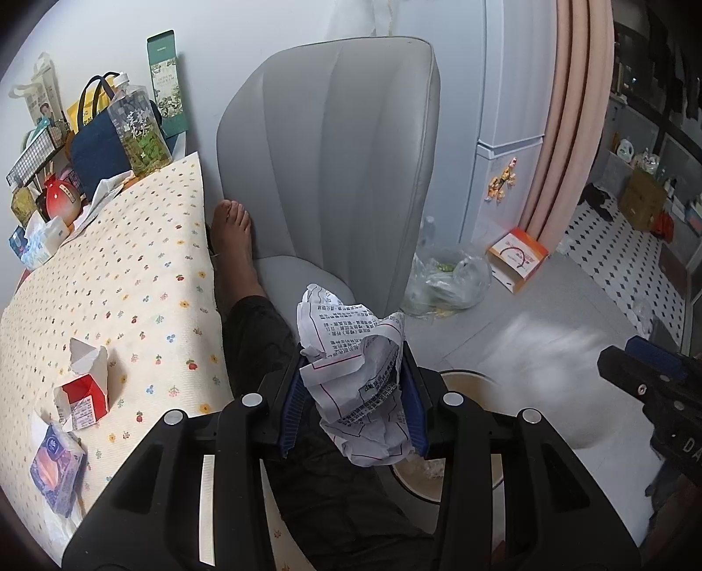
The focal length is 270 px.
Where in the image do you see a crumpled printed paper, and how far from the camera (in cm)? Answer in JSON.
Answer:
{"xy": [351, 347], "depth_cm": 10.0}

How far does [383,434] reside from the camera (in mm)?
105

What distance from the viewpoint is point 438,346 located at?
91.1 centimetres

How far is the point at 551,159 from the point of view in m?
0.81

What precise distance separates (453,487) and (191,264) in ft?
0.84

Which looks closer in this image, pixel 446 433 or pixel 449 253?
pixel 446 433

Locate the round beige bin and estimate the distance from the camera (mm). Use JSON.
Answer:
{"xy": [466, 376], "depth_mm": 439}

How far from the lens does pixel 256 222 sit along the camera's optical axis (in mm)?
578

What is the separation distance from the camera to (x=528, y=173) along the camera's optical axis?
87.0cm

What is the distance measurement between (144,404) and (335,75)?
1.628 ft

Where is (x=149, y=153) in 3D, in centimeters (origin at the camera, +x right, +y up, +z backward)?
(-38.6, 24.6, -36.8)

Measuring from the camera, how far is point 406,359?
0.331ft

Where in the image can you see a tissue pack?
[57,474]

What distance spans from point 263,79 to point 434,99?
1.219ft

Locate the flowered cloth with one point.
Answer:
(109, 286)

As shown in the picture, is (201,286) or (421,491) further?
(421,491)

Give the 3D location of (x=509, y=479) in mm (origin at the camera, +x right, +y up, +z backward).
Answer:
(47, -58, -53)

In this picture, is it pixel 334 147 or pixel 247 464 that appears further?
pixel 334 147

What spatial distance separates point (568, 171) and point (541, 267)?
19.56 inches

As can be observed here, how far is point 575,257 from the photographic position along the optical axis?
1102 millimetres

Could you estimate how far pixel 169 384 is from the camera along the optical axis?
137mm

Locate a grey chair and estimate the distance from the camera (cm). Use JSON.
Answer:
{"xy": [333, 153], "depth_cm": 41.4}
